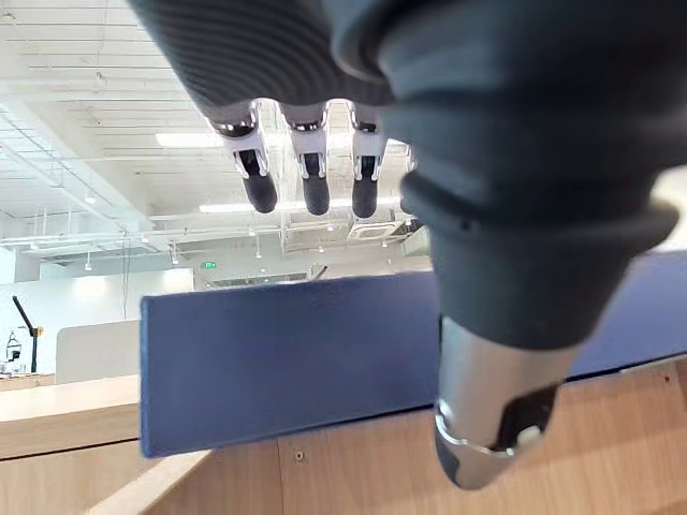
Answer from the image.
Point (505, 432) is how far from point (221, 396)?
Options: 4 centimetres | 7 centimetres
7 centimetres
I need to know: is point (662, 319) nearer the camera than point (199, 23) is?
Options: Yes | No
No
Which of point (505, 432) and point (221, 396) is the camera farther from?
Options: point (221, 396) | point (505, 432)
point (221, 396)
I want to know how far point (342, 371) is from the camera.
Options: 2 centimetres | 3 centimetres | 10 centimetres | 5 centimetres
10 centimetres
